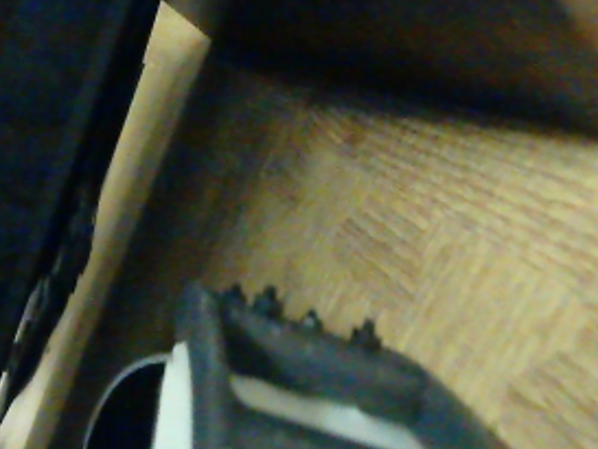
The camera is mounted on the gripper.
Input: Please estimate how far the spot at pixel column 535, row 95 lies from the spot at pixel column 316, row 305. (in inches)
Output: 2.5in
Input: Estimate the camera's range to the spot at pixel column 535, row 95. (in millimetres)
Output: 96mm
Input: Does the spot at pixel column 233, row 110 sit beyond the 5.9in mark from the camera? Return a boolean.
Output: true
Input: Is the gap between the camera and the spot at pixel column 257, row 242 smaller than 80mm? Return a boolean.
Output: false
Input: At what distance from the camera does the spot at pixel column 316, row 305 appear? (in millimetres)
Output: 140mm
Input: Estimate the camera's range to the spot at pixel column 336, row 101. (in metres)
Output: 0.161m
